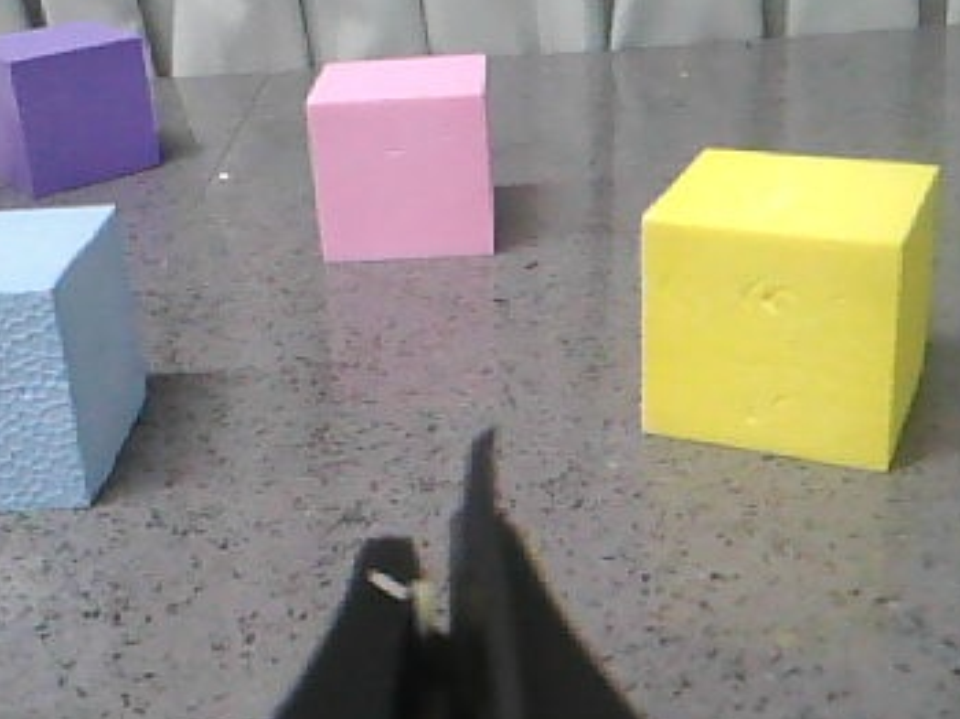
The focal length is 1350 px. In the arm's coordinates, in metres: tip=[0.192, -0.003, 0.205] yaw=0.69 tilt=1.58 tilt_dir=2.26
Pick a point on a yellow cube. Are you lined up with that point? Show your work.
Yellow cube: pixel (791, 308)
Where the gripper would land, going straight down: below the picture
Offset right in the picture ≈ 0.077 m
Offset up in the picture ≈ 0.202 m
Picture right, in the arm's axes = (cos(yaw), sin(yaw)) = (cos(0.69), sin(0.69)) = (0.771, 0.637)
Picture up, in the arm's axes = (-sin(yaw), cos(yaw)) = (-0.637, 0.771)
Move = offset right × picture right + offset up × picture up = 0.077 × (0.771, 0.637) + 0.202 × (-0.637, 0.771) = (-0.069, 0.205) m
Target = tip + move = (0.192, -0.003) + (-0.069, 0.205) = (0.123, 0.202) m
Length of the move = √((-0.069)² + 0.205²) = 0.216 m
Lined up (within 0.02 m)? 0.216 ≥ 0.02, so no
